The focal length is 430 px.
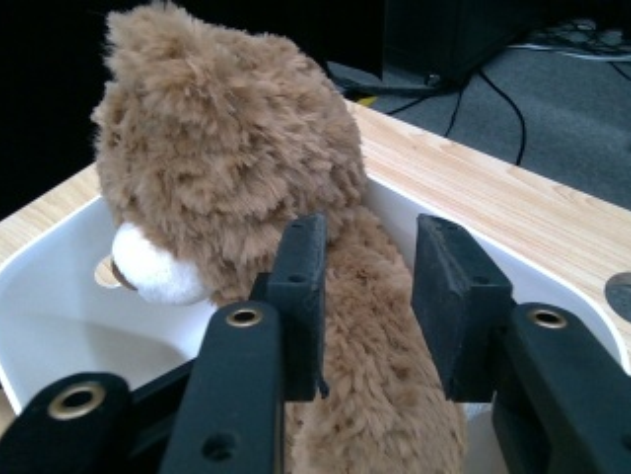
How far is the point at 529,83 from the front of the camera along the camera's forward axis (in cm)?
149.2

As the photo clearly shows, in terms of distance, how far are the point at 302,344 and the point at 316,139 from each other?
4.06 inches

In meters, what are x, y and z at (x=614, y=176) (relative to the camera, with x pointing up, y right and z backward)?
(0.171, 0.850, -1.171)

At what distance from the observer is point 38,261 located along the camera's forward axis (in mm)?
239

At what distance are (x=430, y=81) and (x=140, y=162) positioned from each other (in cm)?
154.7

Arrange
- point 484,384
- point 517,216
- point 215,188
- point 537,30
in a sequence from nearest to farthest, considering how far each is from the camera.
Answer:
point 484,384
point 215,188
point 517,216
point 537,30

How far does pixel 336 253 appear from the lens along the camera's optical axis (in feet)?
0.592

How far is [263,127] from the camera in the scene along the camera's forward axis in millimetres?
150

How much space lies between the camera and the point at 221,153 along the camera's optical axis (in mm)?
149

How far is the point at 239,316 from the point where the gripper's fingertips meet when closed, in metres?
0.048

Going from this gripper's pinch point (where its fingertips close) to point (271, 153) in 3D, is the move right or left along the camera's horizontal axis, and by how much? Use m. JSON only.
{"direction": "left", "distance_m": 0.030}

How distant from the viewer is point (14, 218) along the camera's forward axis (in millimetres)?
485

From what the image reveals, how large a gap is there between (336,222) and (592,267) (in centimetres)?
26.4

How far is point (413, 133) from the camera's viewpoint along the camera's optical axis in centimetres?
47.2

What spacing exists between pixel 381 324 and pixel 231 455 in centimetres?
11.6

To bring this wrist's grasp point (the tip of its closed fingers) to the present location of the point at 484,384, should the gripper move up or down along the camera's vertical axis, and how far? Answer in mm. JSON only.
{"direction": "down", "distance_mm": 21}

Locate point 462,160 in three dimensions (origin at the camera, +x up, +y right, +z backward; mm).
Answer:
(78, 151, -434)

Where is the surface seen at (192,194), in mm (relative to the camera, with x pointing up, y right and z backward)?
(15, -43, -154)

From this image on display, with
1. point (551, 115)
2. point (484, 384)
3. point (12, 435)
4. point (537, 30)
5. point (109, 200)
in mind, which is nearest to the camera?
point (12, 435)

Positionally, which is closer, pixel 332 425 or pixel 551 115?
pixel 332 425

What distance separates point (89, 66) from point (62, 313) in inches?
45.70

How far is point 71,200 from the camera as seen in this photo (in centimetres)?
48.8

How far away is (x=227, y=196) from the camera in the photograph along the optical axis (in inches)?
6.02

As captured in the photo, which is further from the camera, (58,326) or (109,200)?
(58,326)

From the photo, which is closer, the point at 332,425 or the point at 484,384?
the point at 484,384

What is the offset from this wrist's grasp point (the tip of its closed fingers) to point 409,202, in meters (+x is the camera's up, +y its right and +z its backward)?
(0.024, 0.032, -0.100)
